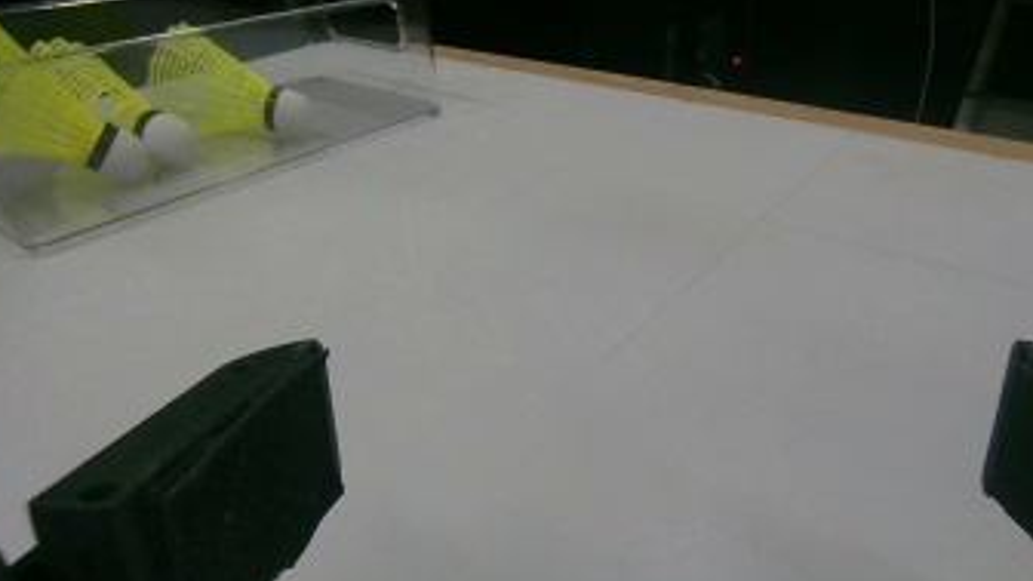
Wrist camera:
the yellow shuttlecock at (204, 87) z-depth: 32 cm
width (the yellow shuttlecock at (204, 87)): 4 cm
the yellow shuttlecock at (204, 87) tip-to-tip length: 7 cm
